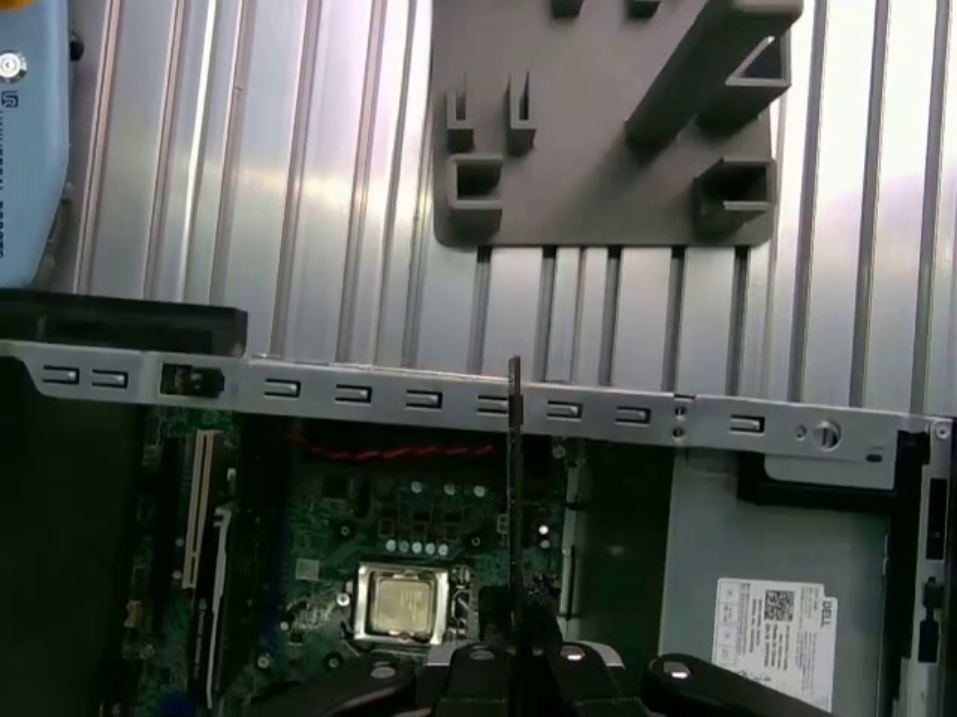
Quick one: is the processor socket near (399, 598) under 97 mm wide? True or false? True.
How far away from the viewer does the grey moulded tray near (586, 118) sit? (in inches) About 14.1 in.
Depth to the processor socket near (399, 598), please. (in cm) About 33.3 cm.
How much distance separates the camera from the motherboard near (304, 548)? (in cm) About 33.8 cm.
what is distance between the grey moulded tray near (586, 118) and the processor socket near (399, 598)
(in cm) About 30.3 cm.
